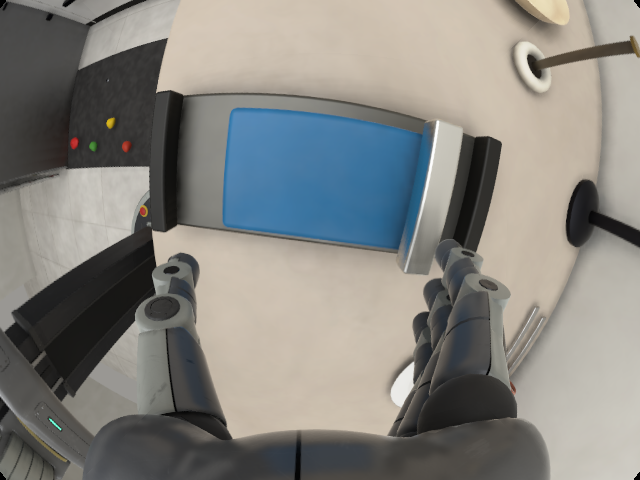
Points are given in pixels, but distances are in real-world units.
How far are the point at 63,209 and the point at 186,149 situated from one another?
1926mm

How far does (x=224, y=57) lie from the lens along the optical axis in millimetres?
219

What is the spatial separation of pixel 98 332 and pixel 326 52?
0.781 m

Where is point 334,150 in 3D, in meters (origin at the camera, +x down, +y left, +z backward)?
(-0.066, -0.011, -0.166)

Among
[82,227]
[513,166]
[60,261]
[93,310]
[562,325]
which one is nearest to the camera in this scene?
[513,166]

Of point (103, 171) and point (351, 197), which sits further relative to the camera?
point (103, 171)

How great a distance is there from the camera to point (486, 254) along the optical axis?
31.0 centimetres

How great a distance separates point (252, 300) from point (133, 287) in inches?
21.47

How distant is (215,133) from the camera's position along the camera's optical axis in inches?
8.79

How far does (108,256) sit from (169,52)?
1.973 feet

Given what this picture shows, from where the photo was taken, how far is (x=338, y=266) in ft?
1.033

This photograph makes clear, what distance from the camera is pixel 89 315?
0.377 m

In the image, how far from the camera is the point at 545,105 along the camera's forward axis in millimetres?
220

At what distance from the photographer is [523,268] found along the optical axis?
32.0 centimetres

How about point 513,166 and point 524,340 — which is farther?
point 524,340

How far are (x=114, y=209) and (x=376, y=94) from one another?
4.930 ft

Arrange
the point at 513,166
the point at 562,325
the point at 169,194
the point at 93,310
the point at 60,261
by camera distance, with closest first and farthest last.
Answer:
1. the point at 169,194
2. the point at 513,166
3. the point at 562,325
4. the point at 93,310
5. the point at 60,261

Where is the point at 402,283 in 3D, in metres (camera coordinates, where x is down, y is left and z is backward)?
(0.063, -0.119, -0.325)

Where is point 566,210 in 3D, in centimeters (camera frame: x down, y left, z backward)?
(-5.7, -47.7, -28.0)

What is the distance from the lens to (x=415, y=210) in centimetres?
16.5

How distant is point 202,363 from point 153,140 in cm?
23.6

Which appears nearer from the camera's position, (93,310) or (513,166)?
(513,166)

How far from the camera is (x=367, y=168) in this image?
171mm
